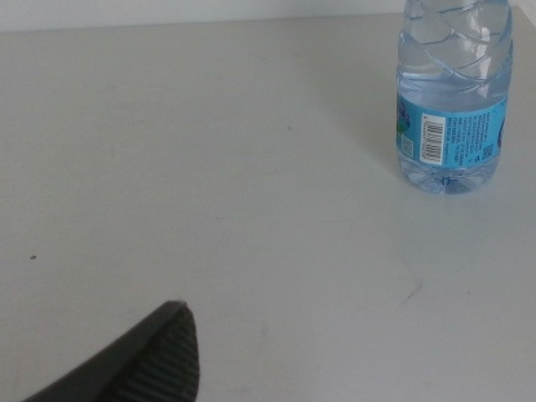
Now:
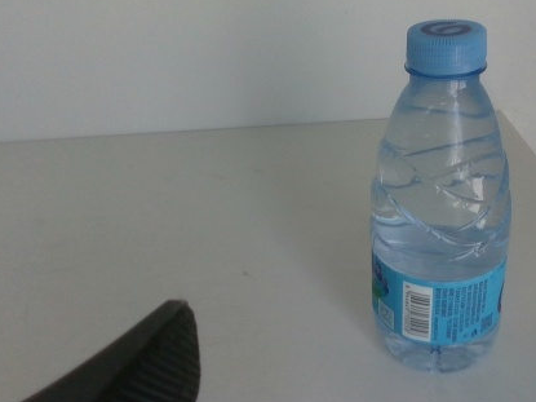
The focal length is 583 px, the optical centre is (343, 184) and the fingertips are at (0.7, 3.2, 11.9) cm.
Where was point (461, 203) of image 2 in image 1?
[471, 43]
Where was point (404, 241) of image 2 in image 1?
[424, 77]
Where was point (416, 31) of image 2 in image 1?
out of view
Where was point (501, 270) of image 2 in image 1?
[502, 108]
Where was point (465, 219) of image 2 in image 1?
[474, 57]
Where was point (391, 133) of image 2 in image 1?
out of view
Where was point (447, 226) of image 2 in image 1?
[459, 63]
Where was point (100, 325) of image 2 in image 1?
[174, 160]
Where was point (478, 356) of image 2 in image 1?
[480, 183]
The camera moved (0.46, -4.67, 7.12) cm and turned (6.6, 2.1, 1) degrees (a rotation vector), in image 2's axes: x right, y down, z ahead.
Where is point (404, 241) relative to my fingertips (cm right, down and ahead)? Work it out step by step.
In image 1: (424, 77)
Lens distortion: small
With the camera's turn undone = (424, 77) rotated by (-6.6, -2.1, -1) degrees = (400, 144)
Disparity in y = 144 - 241 = -97 px
Pixels from centre = 144 - 184 = -40 px
Depth = (focal length · move down - pixels from centre · move ahead) / disparity = (583 · (-4.67) - (-40) · 7.12) / (-97) = (-2722.61 - (-284.8)) / (-97) = -2437.81 / (-97) = 25.1 cm
Right of the camera = (x - centre x) · depth / focal length = (404 - 343) · 25.1 / 583 = 2.6 cm
Down from the camera = (y - centre y) · depth / focal length = (241 - 184) · 25.1 / 583 = 2.5 cm
From the fingertips = (right, down, depth) - fingertips = (2.6, 2.5, 25.1) - (0.7, 3.2, 11.9) = (1.9, -0.7, 13.2) cm
Is that point where the fingertips would close? no
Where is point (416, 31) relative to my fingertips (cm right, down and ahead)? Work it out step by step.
In image 1: out of view, so can't triangulate
Depth ≈ 23.2 cm
Right of the camera = (x - centre x) · depth / focal length = (416 - 343) · 23.2 / 583 = 2.9 cm
Down from the camera = (y - centre y) · depth / focal length = (31 - 184) · 23.2 / 583 = -6.1 cm
From the fingertips = (right, down, depth) - fingertips = (2.9, -6.1, 23.2) - (0.7, 3.2, 11.9) = (2.2, -9.3, 11.3) cm
Is that point where the fingertips would close? no
